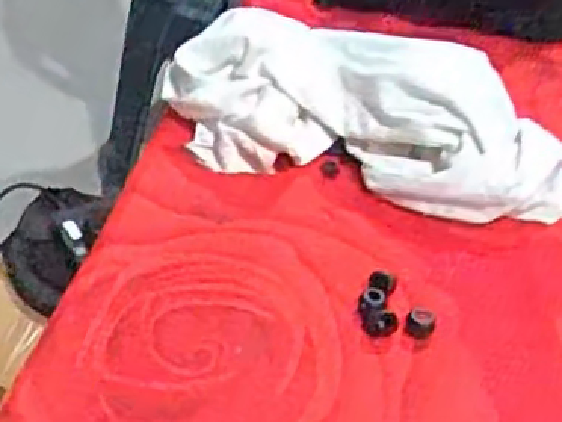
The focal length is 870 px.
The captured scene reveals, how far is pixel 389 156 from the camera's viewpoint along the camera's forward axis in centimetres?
53.3

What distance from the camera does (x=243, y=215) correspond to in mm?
519

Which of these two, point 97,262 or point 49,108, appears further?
point 49,108

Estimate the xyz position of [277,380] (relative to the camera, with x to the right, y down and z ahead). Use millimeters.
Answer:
(-2, 82, 421)

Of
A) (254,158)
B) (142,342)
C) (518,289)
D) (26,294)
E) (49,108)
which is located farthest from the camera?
(49,108)

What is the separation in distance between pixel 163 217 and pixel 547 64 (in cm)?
34.6

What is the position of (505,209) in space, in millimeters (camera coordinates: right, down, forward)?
(131, -1, 511)

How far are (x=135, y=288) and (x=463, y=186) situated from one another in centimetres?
19.7

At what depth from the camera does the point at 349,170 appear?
0.55m

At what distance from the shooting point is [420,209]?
0.52 m

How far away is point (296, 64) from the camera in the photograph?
55.2 centimetres

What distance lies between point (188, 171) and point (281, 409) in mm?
191

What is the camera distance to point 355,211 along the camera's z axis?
1.709ft

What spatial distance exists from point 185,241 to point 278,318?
7.7cm

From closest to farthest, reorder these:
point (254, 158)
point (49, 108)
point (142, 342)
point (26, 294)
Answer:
point (142, 342) < point (254, 158) < point (26, 294) < point (49, 108)

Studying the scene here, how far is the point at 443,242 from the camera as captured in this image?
0.50 m

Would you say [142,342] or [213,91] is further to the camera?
[213,91]

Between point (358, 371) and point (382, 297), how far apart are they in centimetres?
4.7

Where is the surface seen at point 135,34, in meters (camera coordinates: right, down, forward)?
(-0.195, -0.236, 1.172)

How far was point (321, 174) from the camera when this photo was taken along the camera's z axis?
54.8cm

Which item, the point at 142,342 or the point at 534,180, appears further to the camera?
the point at 534,180

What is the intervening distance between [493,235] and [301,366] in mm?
151

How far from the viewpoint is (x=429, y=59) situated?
0.53 meters
